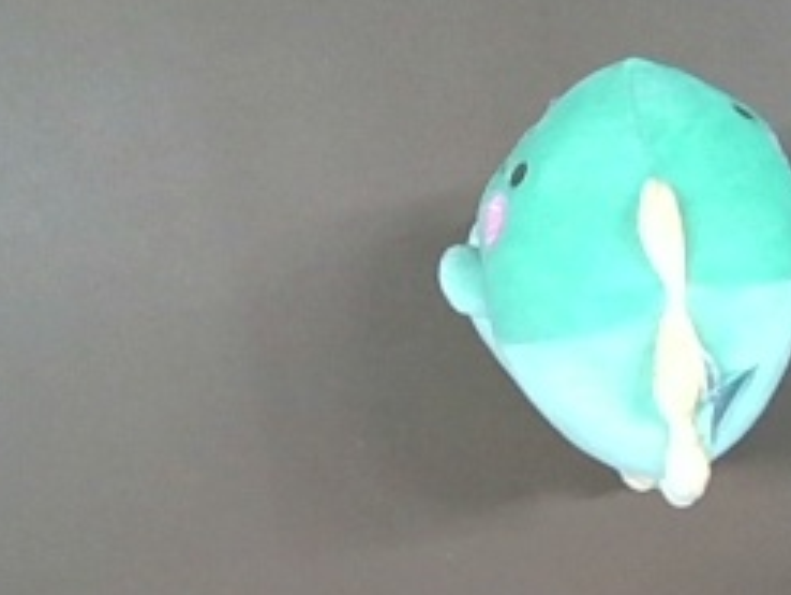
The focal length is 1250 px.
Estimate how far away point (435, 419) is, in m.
0.54
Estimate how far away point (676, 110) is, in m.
0.36
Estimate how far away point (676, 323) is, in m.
0.35
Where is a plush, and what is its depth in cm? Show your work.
Location: (635, 265)
Edges: (540, 411), (758, 116)
Size in pixels = √((758 − 540)² + (411 − 116)²) = 367 px
Real size ≈ 10.9 cm
Distance = focal length × real size / size in pixels = 1250 × 10.9 / 367 = 37.1 cm
